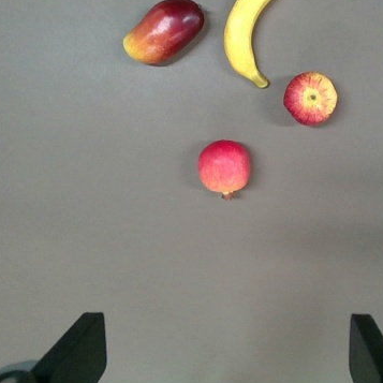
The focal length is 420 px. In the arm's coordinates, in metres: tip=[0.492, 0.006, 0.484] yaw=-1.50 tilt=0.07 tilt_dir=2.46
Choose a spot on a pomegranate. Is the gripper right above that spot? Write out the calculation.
Pomegranate: pixel (224, 167)
Spot straight below the gripper: (262, 174)
Gap right in the image ≈ -0.050 m
Gap up in the image ≈ 0.019 m
Image right, in the arm's axes = (cos(yaw), sin(yaw)) = (cos(-1.50), sin(-1.50)) = (0.071, -0.997)
Image up, in the arm's axes = (-sin(yaw), cos(yaw)) = (0.997, 0.071)
Move = gap right · image right + gap up · image up = -0.050 · (0.071, -0.997) + 0.019 · (0.997, 0.071) = (0.015, 0.051) m
New position = tip + move = (0.492, 0.006) + (0.015, 0.051) = (0.507, 0.057) m
Length of the move = √(0.015² + 0.051²) = 0.053 m
Lined up (within 0.02 m)? 0.053 ≥ 0.02, so no
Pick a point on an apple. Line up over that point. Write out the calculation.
Apple: pixel (310, 99)
Spot straight below the gripper: (262, 174)
Gap right in the image ≈ 0.069 m
Gap up in the image ≈ 0.111 m
Image right, in the arm's axes = (cos(yaw), sin(yaw)) = (cos(-1.50), sin(-1.50)) = (0.071, -0.997)
Image up, in the arm's axes = (-sin(yaw), cos(yaw)) = (0.997, 0.071)
Move = gap right · image right + gap up · image up = 0.069 · (0.071, -0.997) + 0.111 · (0.997, 0.071) = (0.116, -0.061) m
New position = tip + move = (0.492, 0.006) + (0.116, -0.061) = (0.608, -0.055) m
Length of the move = √(0.116² + (-0.061)²) = 0.131 m
Already lined up (within 0.02 m)? 0.131 ≥ 0.02, so no
